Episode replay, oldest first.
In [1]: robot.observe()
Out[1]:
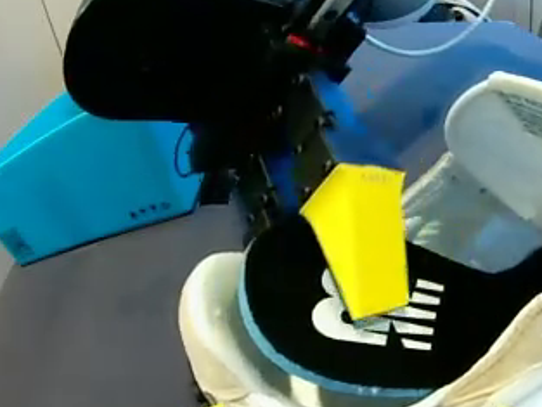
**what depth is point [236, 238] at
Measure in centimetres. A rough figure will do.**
The z-distance from the camera to point [236, 238] is 32 centimeters.

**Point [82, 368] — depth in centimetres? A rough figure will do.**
Along the camera's viewing axis, point [82, 368] is 26 centimeters out.

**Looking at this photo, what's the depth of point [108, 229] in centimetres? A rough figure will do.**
The image puts point [108, 229] at a depth of 39 centimeters.

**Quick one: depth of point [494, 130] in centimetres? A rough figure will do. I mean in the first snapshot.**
Point [494, 130] has a depth from the camera of 10 centimeters.

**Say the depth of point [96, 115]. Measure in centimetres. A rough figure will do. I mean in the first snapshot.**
In camera coordinates, point [96, 115] has a depth of 14 centimeters.

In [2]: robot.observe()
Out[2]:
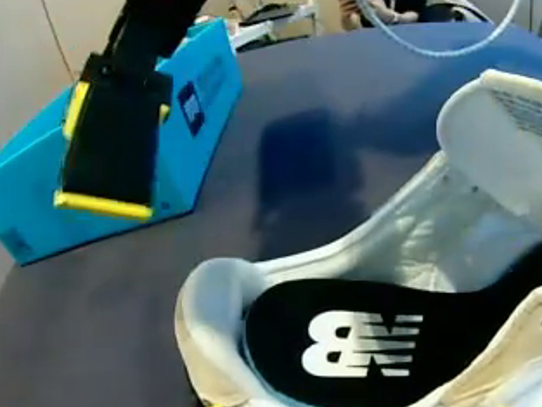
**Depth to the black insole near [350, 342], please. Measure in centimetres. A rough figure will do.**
The black insole near [350, 342] appears at a camera distance of 13 centimeters.

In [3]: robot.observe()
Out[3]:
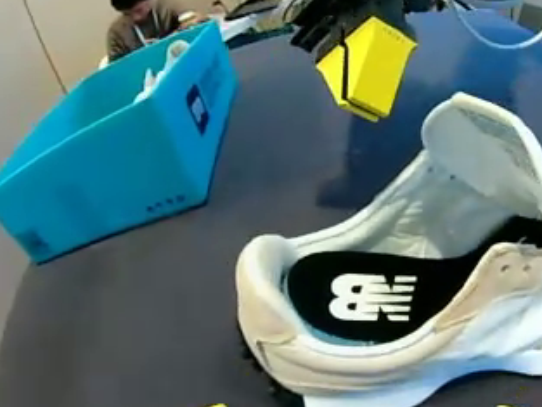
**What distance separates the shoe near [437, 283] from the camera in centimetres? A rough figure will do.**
The shoe near [437, 283] appears at a camera distance of 18 centimeters.

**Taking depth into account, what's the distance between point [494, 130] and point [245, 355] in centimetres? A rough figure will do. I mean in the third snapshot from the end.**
In the real scene, point [494, 130] and point [245, 355] are separated by 11 centimeters, point to point.

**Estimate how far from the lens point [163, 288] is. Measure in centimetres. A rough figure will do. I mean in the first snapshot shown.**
Point [163, 288] is at a depth of 30 centimeters.

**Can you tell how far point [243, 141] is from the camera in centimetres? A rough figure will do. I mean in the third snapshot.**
Point [243, 141] is at a depth of 49 centimeters.

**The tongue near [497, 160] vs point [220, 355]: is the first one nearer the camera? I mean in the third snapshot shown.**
Yep

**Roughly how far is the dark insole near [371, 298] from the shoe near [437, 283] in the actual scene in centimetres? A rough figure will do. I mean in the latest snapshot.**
The dark insole near [371, 298] and the shoe near [437, 283] sit about 4 centimeters from each other.

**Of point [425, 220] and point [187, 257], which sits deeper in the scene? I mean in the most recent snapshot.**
Between point [425, 220] and point [187, 257], the more distant from the lens is point [187, 257].

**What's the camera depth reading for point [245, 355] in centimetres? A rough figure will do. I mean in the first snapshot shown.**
In camera coordinates, point [245, 355] has a depth of 11 centimeters.

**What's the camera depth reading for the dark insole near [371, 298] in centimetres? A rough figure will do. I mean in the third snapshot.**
The depth of the dark insole near [371, 298] is 17 centimeters.

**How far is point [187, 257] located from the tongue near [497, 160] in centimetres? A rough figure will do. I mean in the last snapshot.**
As the crow flies, point [187, 257] to the tongue near [497, 160] is 29 centimeters.

